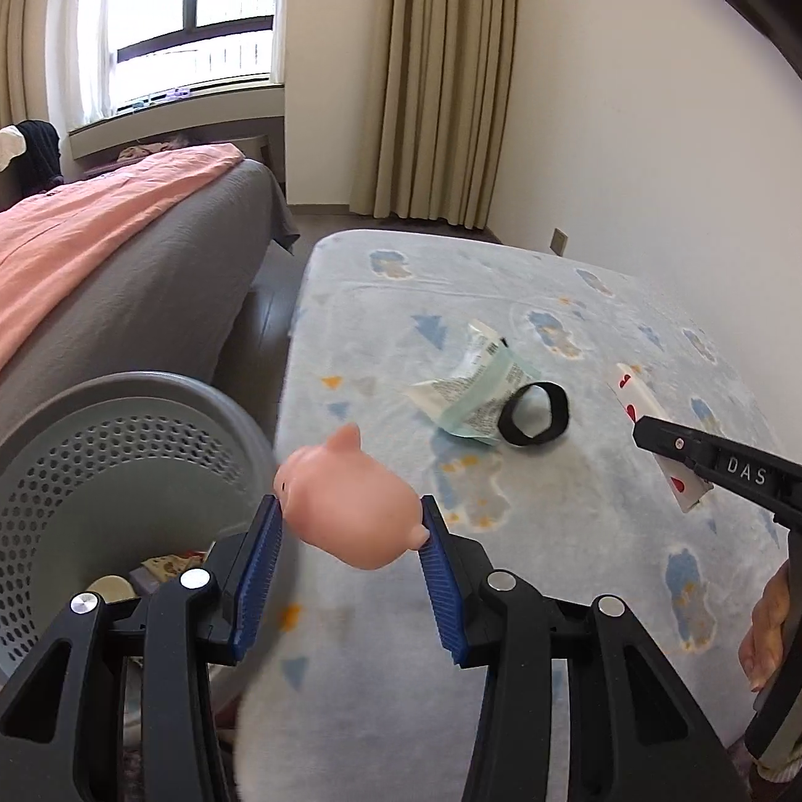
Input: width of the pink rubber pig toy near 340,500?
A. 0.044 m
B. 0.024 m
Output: A
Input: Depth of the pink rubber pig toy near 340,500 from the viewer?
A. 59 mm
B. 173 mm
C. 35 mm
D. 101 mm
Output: D
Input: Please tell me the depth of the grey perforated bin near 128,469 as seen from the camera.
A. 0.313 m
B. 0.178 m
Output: A
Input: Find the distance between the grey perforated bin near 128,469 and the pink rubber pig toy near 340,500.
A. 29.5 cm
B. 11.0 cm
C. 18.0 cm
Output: A
